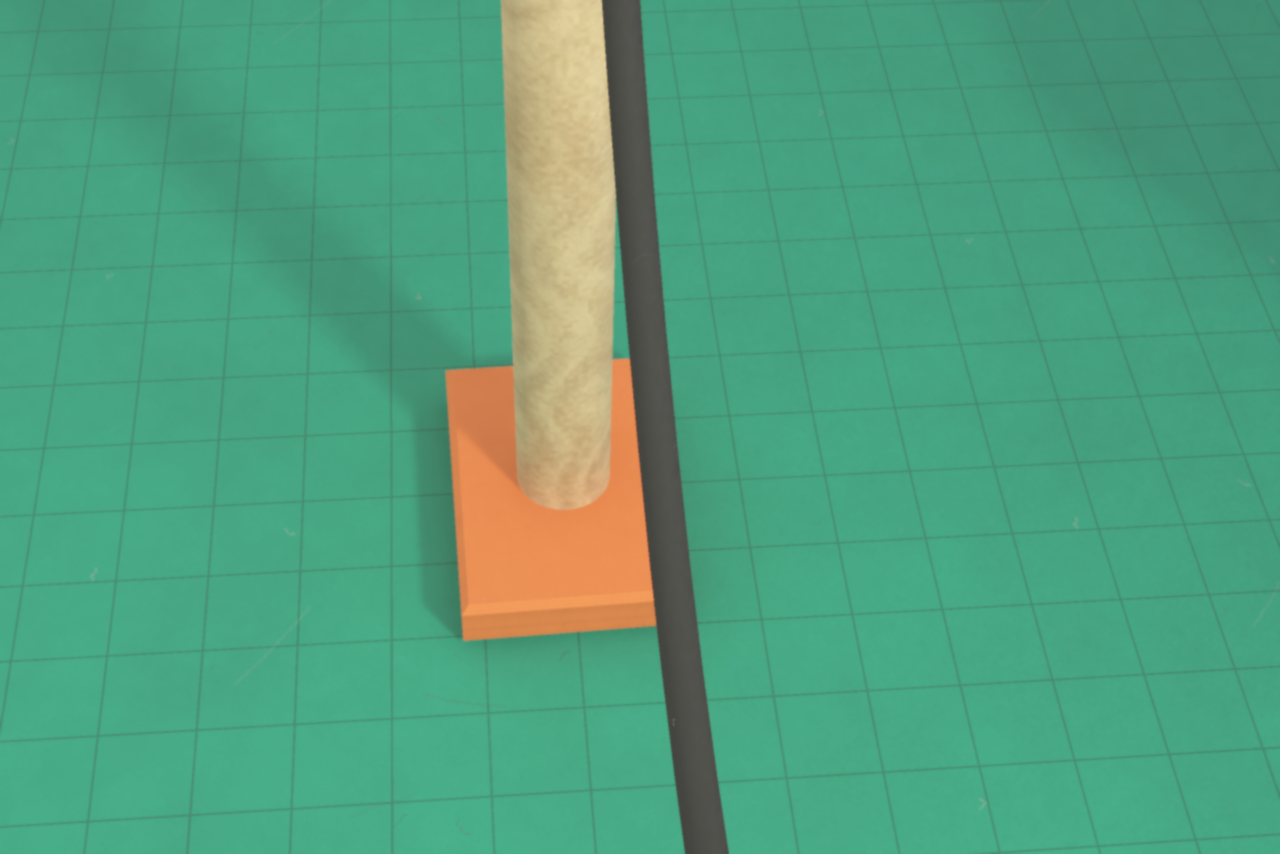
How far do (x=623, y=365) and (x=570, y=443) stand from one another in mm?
62

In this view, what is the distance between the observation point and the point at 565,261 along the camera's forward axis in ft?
1.51

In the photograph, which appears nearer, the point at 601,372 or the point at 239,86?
the point at 601,372

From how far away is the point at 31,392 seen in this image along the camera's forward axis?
57.2 cm

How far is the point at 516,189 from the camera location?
1.473 feet

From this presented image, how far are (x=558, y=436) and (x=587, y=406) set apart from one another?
0.041 ft

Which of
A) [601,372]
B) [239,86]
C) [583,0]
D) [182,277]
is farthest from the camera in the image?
[239,86]

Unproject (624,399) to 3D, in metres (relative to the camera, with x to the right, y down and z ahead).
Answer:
(-0.004, -0.008, 0.556)

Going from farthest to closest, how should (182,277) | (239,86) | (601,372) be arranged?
1. (239,86)
2. (182,277)
3. (601,372)

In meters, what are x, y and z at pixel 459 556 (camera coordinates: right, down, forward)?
(-0.048, 0.035, 0.518)

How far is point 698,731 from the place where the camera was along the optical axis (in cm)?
26.1

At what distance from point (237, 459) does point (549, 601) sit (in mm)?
110

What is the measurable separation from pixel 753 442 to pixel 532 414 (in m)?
0.09

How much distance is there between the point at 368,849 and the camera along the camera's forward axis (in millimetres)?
474

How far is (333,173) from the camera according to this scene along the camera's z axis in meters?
0.64

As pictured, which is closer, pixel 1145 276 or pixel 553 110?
pixel 553 110

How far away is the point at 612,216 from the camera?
0.46 meters

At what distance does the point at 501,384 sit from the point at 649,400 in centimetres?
28.2

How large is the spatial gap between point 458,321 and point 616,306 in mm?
49

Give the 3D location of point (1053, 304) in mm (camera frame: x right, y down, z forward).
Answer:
(129, -38, 608)

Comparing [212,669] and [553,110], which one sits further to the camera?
[212,669]

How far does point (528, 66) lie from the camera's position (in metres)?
0.42

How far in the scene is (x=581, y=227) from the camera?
45.2cm
